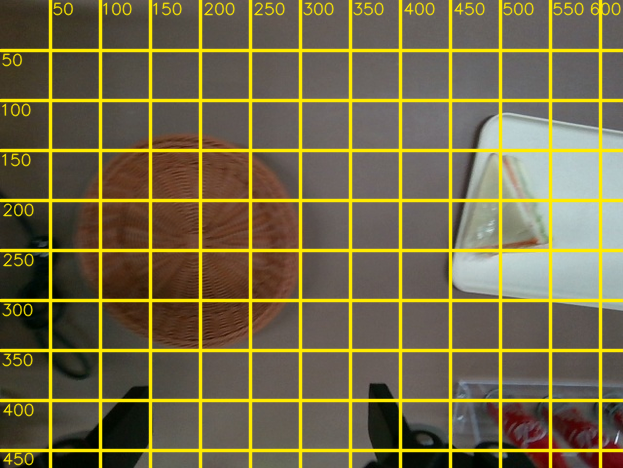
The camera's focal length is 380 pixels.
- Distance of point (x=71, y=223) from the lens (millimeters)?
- ~525 millimeters
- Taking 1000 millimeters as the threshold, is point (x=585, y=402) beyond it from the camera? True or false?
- false
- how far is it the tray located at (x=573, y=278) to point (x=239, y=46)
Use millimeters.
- ~602 millimeters
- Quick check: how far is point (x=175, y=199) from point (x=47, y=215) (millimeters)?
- ~183 millimeters
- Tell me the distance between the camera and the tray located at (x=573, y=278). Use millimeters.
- ~584 millimeters
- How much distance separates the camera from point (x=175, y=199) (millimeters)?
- ~517 millimeters
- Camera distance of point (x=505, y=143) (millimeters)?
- ~544 millimeters
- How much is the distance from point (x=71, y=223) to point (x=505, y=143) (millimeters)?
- ~628 millimeters
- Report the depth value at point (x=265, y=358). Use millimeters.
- ~576 millimeters
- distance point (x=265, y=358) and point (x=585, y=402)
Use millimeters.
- ~531 millimeters
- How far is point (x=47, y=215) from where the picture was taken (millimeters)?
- ~522 millimeters
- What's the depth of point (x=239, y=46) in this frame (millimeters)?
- ~503 millimeters
